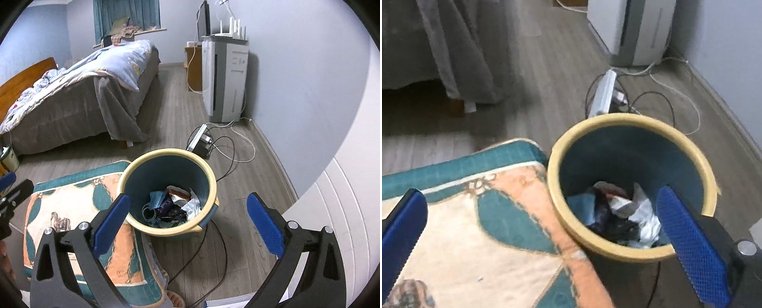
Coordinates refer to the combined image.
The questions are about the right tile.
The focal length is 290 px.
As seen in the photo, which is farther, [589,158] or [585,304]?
[589,158]

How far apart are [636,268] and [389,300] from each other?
0.47 m

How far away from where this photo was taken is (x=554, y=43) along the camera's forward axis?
1.16 m

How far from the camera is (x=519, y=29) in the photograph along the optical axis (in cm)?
123.6

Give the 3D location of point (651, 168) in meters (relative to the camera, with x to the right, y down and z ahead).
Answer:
(0.153, 0.030, 0.539)

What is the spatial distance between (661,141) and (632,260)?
0.773ft

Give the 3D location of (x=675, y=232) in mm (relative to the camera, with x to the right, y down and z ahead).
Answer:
(40, 31, 104)

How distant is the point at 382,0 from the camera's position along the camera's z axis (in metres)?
0.51

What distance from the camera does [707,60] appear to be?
907 mm

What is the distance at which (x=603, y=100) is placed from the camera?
82.5 centimetres

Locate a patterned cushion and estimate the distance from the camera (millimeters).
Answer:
(468, 273), 323 millimeters

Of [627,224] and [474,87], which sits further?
[474,87]

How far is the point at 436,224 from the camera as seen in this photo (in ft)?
1.17

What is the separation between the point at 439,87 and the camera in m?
0.90

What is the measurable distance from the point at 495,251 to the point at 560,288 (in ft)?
0.31

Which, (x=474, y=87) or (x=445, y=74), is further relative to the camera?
(x=474, y=87)

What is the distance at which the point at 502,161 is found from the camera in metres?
0.43

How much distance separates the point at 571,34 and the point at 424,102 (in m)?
0.73
